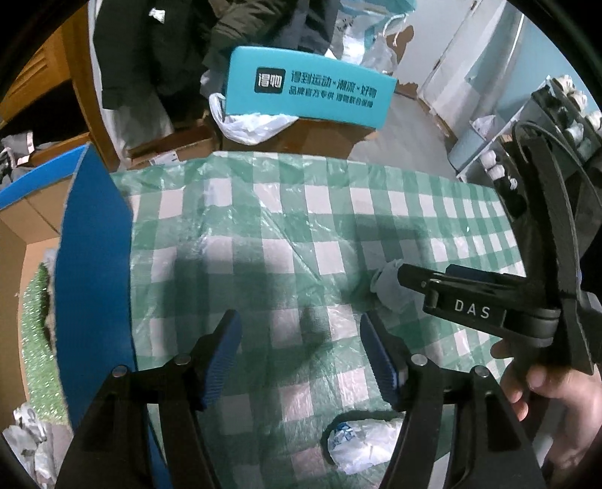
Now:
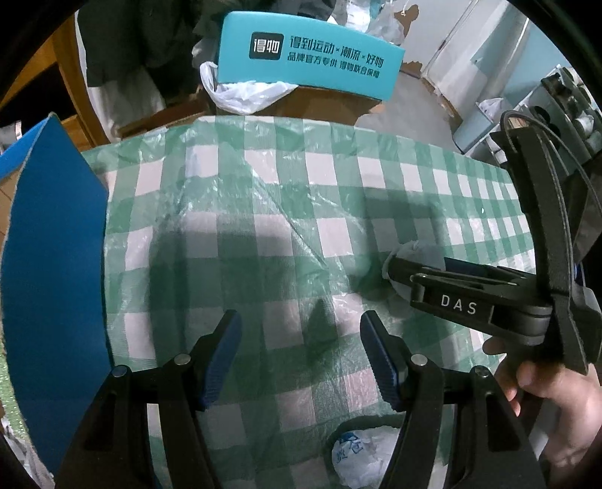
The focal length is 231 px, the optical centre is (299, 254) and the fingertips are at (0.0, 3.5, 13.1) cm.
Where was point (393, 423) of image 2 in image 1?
[382, 417]
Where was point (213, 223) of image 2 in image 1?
[229, 245]
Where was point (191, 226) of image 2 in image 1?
[211, 247]
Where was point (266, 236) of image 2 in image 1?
[272, 256]
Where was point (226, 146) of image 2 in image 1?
[238, 179]
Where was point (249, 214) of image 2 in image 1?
[258, 239]
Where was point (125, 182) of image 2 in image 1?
[148, 206]
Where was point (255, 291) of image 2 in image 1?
[263, 301]
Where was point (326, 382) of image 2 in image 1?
[322, 379]
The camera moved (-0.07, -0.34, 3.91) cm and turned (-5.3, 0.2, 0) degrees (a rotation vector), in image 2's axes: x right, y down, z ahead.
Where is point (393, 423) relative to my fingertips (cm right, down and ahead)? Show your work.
Match in image 1: (382, 417)
Lens distortion: too large to triangulate
Estimated depth: about 15.7 cm
Right of the camera: about 8.6 cm
Down from the camera: about 15.6 cm
Offset = (right, down, depth) - fingertips = (8.6, 15.6, 15.7) - (0.0, 3.5, 13.1) = (8.6, 12.1, 2.6) cm
Between the fingers? no
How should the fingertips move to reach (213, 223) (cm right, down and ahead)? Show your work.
Match in image 1: (229, 245)
Lens distortion: too large to triangulate
Estimated depth: about 16.1 cm
Right of the camera: about -6.3 cm
Down from the camera: about -2.2 cm
Offset = (right, down, depth) - fingertips = (-6.3, -2.2, 16.1) - (0.0, 3.5, 13.1) = (-6.3, -5.7, 3.0) cm
Between the fingers? no
